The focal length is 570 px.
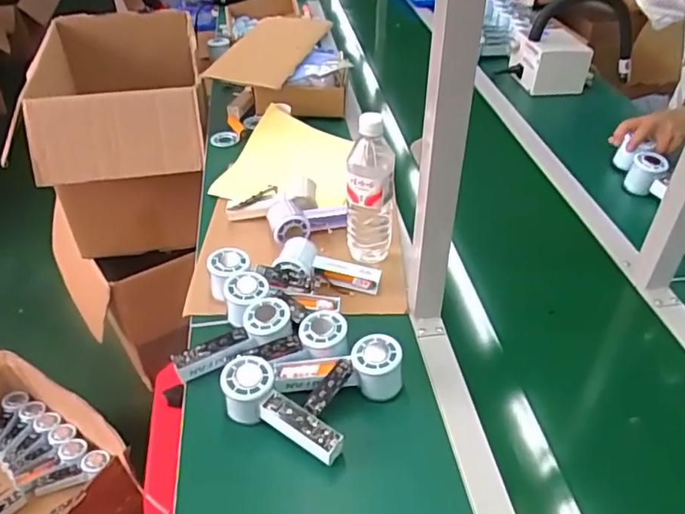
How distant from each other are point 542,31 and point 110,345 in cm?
149.6

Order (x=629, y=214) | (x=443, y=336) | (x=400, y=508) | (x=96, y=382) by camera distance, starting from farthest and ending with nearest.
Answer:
(x=96, y=382) > (x=629, y=214) > (x=443, y=336) > (x=400, y=508)

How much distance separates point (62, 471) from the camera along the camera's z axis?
1.207 m

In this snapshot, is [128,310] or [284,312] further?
[128,310]

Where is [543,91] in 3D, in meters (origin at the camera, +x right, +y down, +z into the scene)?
(0.478, -0.395, 1.341)

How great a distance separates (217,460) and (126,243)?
859 millimetres

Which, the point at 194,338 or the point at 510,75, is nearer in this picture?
the point at 194,338

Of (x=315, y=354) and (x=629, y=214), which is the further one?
(x=629, y=214)

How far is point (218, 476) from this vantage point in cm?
64.2

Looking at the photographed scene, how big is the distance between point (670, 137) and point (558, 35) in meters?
0.450

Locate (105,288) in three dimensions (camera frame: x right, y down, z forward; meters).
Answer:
(-0.556, 0.075, 1.339)

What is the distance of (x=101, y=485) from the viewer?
3.418 ft

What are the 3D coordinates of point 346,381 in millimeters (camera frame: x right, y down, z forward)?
(5, 144, 654)

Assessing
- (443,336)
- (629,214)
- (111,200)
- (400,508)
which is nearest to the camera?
(400,508)

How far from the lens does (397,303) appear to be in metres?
0.780

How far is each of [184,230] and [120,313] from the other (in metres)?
0.256

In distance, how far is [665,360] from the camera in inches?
35.80

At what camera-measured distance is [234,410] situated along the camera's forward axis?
63.1 cm

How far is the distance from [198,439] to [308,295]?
22.4cm

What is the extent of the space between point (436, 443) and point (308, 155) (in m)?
0.649

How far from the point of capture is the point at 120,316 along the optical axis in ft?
4.469

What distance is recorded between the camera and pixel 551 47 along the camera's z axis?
1304mm

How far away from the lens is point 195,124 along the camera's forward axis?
3.740 feet
